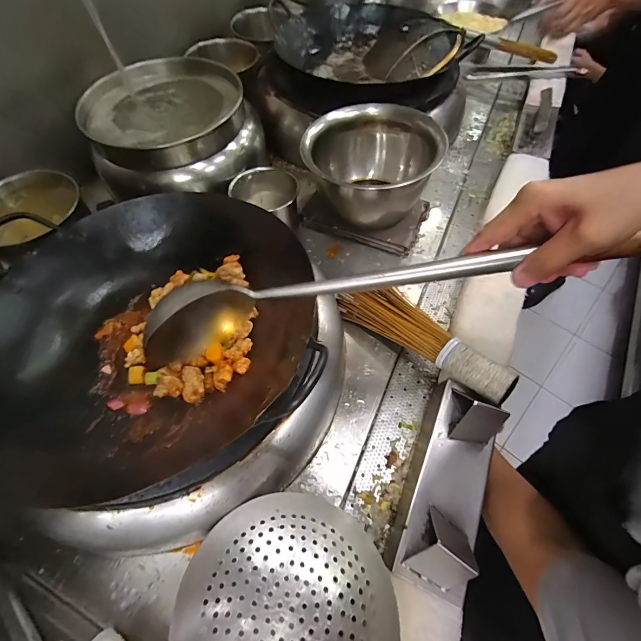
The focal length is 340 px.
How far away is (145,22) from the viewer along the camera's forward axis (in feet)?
3.636

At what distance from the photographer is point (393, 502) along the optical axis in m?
0.467

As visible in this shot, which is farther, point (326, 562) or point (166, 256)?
point (166, 256)

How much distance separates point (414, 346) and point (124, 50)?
4.614 feet

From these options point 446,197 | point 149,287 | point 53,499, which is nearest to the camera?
point 53,499

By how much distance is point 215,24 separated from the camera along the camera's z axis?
3.875ft

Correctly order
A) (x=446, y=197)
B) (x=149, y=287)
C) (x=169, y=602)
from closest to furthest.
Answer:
(x=169, y=602)
(x=149, y=287)
(x=446, y=197)

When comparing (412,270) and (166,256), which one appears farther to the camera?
(166,256)

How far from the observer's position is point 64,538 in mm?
379

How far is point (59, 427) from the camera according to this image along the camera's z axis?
1.381 ft

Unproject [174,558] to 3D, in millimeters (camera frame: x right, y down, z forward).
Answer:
(-188, 308, 443)

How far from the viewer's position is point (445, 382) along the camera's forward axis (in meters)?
0.520

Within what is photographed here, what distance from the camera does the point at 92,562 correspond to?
0.437m

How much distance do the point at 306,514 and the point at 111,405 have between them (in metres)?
0.291

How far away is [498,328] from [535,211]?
0.299m

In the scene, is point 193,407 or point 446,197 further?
point 446,197

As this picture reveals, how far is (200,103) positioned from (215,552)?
2.504 feet

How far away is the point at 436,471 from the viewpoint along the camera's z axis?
43.9 cm

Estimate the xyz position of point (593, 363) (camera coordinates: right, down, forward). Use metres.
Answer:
(1.038, 0.164, 1.305)

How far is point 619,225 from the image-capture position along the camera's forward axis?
0.824 ft

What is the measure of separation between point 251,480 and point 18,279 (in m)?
0.417

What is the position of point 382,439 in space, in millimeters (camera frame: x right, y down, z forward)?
(93, 180, 517)

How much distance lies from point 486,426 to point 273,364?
29.6 cm
